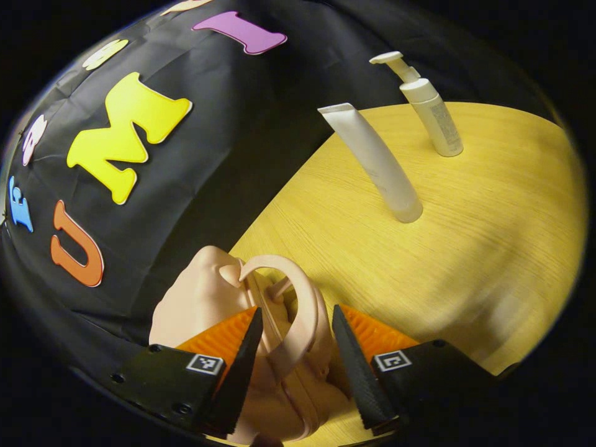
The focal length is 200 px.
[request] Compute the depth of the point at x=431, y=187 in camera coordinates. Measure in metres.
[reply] 0.207
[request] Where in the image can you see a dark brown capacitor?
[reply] not found
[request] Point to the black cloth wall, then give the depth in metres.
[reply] x=213, y=154, 0.388 metres
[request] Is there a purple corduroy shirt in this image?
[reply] no
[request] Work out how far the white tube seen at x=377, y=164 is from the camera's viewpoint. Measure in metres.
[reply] 0.151
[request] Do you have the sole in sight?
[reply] no
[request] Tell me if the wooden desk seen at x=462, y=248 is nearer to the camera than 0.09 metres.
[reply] no
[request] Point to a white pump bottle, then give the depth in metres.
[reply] x=429, y=111, 0.153 metres
